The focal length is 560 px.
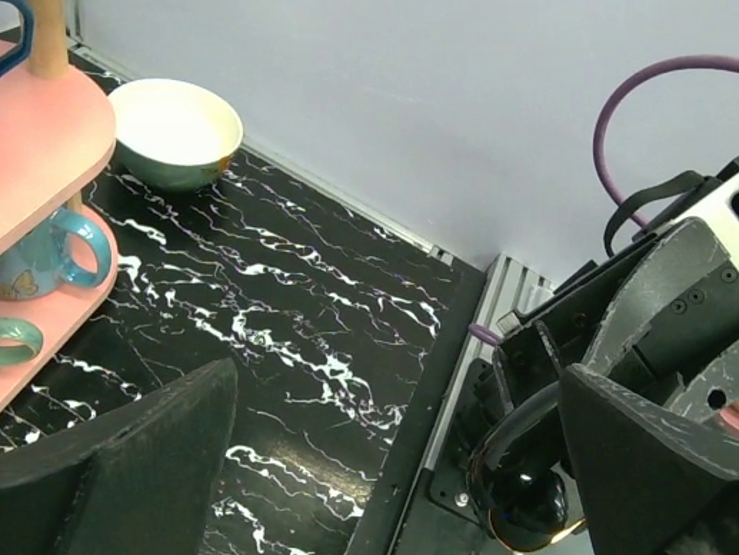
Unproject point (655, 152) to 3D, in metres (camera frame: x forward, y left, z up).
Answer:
(0.672, -0.353, 0.155)

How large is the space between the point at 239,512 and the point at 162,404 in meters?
0.441

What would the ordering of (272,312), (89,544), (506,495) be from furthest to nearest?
(272,312)
(506,495)
(89,544)

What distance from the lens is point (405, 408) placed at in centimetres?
62.3

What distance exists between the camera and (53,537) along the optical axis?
7.3cm

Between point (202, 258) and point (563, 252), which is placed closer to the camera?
point (202, 258)

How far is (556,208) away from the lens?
2.505ft

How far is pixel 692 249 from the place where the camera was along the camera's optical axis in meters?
0.209

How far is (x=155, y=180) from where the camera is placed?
0.667 m

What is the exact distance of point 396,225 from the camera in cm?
82.5

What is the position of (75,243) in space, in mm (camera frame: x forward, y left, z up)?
(541, 277, 31)

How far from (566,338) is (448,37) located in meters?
0.540

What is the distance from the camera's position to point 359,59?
732mm

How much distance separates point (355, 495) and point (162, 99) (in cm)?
53.1

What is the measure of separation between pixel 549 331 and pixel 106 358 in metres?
0.460

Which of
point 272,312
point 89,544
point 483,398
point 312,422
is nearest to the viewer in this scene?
point 89,544

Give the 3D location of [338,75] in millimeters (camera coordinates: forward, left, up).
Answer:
(758, 41, 269)

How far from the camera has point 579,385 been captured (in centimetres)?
12.8

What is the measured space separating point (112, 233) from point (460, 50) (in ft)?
1.478

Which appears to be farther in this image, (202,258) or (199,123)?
(199,123)

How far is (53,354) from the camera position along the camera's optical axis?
0.517 metres

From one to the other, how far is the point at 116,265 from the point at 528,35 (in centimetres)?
51.7

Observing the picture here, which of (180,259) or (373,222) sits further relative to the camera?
(373,222)
